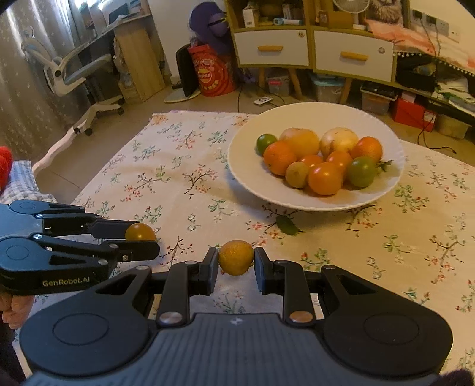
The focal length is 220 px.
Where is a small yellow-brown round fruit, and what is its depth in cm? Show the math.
Location: (236, 254)
Opposite edges: (236, 240), (236, 275)
Size in the image = 275 - 240 = 35 px
Real size: about 2.3 cm
Depth = focal length * real size / size in the image = 220 * 2.3 / 35 = 14.5 cm
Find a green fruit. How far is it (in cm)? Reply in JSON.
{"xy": [362, 172], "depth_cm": 18.0}
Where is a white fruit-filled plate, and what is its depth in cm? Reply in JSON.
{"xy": [319, 117], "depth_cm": 28.9}
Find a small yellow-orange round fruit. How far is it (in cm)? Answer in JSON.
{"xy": [325, 178], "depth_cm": 18.3}
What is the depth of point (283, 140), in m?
0.245
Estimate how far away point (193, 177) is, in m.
0.285
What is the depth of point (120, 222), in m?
0.190
